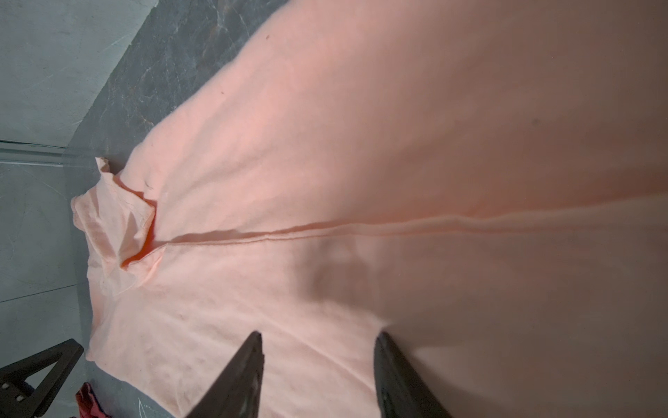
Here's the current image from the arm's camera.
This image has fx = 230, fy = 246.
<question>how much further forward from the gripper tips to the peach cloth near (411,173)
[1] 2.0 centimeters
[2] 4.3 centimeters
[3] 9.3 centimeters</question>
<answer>[1]</answer>
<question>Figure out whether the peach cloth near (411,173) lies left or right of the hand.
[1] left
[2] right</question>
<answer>[2]</answer>
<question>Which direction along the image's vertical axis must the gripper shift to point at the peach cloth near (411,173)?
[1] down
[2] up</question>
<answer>[2]</answer>
